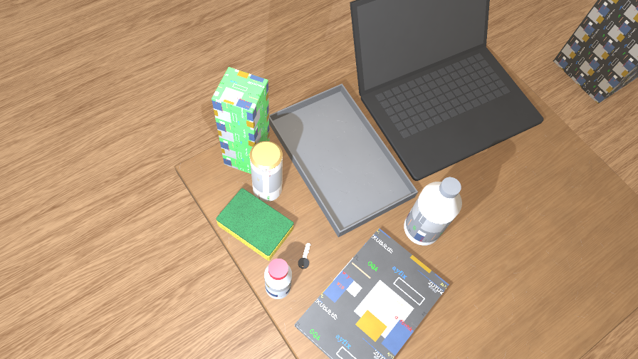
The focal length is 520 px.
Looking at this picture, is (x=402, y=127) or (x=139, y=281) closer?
(x=402, y=127)

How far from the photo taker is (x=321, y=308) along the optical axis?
33.47 inches

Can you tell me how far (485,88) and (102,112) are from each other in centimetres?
131.8

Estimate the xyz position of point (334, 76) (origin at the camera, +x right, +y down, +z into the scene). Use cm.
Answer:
(5.7, -38.4, 195.1)

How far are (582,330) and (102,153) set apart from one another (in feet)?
4.883

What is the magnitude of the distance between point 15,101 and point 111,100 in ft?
1.056

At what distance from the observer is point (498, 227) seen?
0.957 meters

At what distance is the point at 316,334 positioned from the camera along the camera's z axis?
832 millimetres

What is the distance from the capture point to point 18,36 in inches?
75.90

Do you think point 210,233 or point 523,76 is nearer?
point 210,233

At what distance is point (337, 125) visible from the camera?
1026 mm

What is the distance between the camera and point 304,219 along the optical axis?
0.937m

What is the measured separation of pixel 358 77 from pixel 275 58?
100.8 centimetres

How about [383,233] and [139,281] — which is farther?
[139,281]

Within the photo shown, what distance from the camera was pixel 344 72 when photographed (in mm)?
1964

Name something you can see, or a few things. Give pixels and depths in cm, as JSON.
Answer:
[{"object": "book", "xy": [372, 303], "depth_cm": 86.0}, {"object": "key", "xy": [304, 259], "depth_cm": 90.0}, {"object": "sponge", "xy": [255, 224], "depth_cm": 89.3}, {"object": "tray", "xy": [341, 159], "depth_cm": 99.3}]

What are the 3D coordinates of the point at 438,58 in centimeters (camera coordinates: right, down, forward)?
(24.9, -25.2, 108.9)

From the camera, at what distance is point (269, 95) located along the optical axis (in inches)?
74.50
